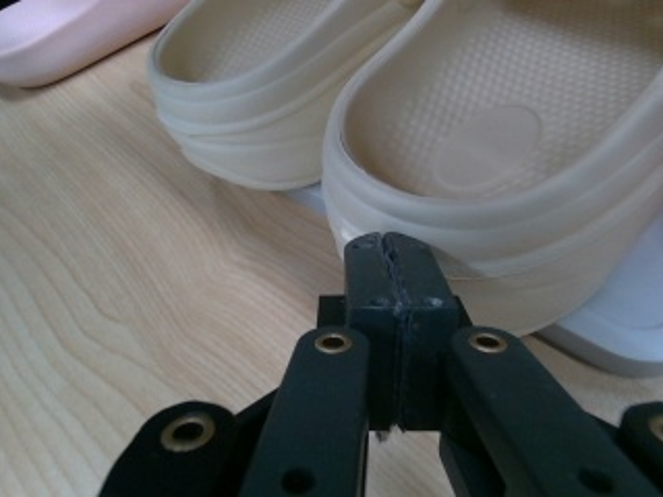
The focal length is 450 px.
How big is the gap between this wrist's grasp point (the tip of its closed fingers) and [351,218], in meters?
0.020

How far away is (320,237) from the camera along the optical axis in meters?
0.183

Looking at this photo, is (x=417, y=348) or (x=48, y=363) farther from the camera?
(x=48, y=363)

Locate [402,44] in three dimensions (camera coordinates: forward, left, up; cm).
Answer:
(13.5, -2.2, 6.1)

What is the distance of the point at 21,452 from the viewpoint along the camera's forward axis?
163mm

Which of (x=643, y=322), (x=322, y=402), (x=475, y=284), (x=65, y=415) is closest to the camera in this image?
(x=322, y=402)

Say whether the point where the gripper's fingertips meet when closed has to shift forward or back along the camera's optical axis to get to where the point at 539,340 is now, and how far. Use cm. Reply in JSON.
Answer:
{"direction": "forward", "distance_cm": 2.6}

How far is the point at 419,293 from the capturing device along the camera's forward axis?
0.076 m

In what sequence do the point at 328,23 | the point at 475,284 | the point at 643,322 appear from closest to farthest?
1. the point at 475,284
2. the point at 643,322
3. the point at 328,23

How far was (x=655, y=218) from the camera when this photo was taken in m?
0.138

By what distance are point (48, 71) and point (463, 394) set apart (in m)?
0.346

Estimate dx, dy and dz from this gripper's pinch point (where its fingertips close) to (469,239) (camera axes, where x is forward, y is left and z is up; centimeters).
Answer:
(-1.1, -1.8, 0.9)

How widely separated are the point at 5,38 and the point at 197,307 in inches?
10.45

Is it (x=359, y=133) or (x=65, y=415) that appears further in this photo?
(x=65, y=415)

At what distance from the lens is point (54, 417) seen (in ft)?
0.547

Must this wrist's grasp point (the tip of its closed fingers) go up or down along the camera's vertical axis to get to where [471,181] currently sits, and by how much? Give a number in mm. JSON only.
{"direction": "up", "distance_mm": 26}

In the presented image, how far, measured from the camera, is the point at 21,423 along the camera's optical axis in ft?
0.555

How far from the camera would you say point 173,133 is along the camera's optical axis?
171 mm

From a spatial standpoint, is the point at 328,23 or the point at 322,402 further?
the point at 328,23

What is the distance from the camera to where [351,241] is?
0.094m

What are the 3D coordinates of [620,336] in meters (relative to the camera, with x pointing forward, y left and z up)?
(0.122, -0.080, -0.024)

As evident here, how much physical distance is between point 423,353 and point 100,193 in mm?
211

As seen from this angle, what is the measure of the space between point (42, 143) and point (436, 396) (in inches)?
11.31

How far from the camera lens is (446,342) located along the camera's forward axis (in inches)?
2.97

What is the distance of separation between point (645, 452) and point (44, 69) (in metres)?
0.368

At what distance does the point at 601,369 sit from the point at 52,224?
0.803 ft

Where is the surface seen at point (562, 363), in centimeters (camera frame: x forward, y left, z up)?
(13.2, -7.0, -3.5)
